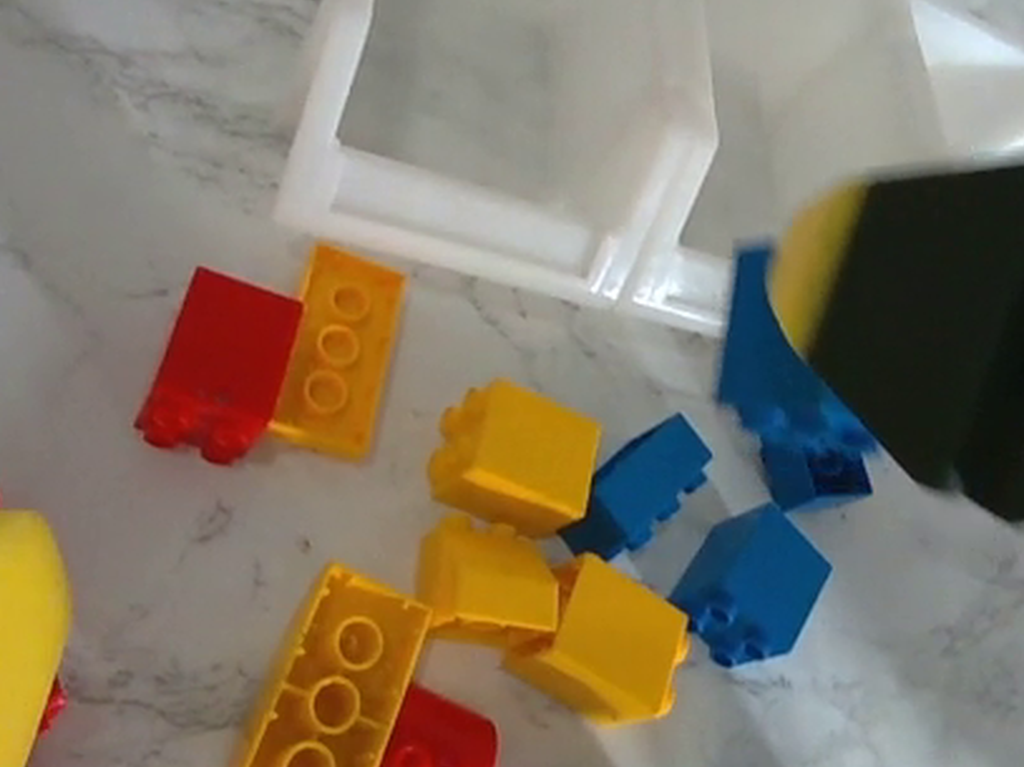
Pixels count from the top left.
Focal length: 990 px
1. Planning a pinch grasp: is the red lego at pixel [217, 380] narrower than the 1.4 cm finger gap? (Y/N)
N
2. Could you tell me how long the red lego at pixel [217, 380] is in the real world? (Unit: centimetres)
4.6 cm
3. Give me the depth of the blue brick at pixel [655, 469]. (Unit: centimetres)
31.5 cm
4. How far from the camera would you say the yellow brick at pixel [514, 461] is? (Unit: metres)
0.291 m
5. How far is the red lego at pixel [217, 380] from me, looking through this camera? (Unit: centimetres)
25.8 cm
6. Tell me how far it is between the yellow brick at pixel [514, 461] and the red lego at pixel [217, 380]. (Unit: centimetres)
8.8 cm
